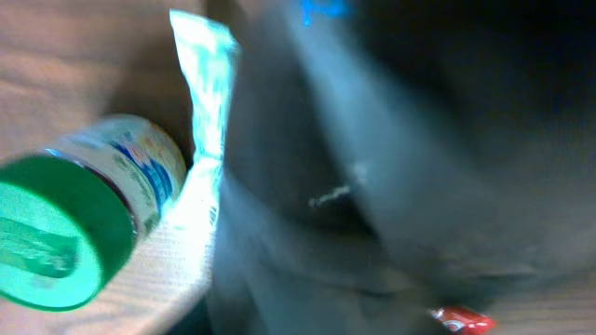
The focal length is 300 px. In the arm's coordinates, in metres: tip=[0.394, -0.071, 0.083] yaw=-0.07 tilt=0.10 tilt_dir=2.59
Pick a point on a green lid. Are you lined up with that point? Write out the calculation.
Green lid: pixel (67, 229)
Where the gripper would land: (309, 168)
Gap right in the picture ≈ -0.086 m
Gap up in the picture ≈ 0.005 m (measured parallel to the ground, though from here the point appears below the landing spot)
Picture right, in the arm's axes = (cos(yaw), sin(yaw)) = (cos(-0.07), sin(-0.07)) = (0.998, -0.070)
Picture up, in the arm's axes = (-sin(yaw), cos(yaw)) = (0.070, 0.998)
Move = gap right · picture right + gap up · picture up = -0.086 · (0.998, -0.070) + 0.005 · (0.070, 0.998) = (-0.085, 0.011) m
New position = tip + move = (0.394, -0.071) + (-0.085, 0.011) = (0.309, -0.060) m
Distance to move = √((-0.085)² + 0.011²) = 0.086 m
Lined up (within 0.02 m)? 0.086 ≥ 0.02, so no
